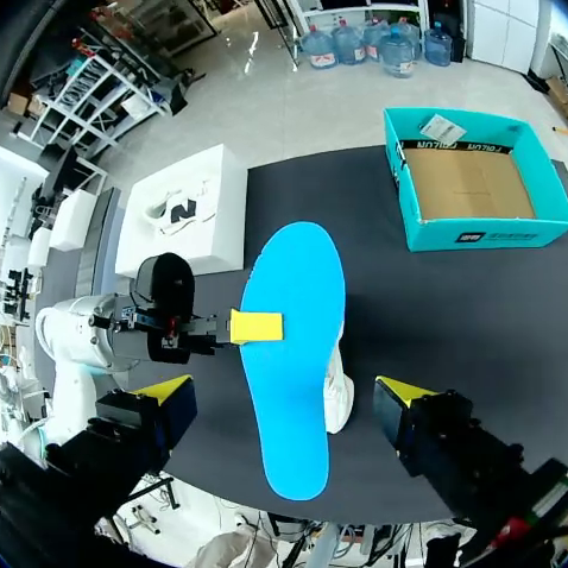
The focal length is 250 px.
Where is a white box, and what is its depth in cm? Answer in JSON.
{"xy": [213, 246], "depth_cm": 49.3}
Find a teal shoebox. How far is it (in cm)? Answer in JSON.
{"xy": [479, 187], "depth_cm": 43.9}
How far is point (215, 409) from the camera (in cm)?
58.9
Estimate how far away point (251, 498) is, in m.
0.509
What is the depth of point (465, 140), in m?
0.423
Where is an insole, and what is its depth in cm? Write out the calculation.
Location: (297, 276)
Endpoints: (241, 355), (327, 363)
Apparent span = √((327 - 241)² + (363 - 355)²) = 86 px
Real span ≈ 7.0 cm
Distance = focal length × real span / apparent span = 250 × 7.0 / 86 = 20.3 cm
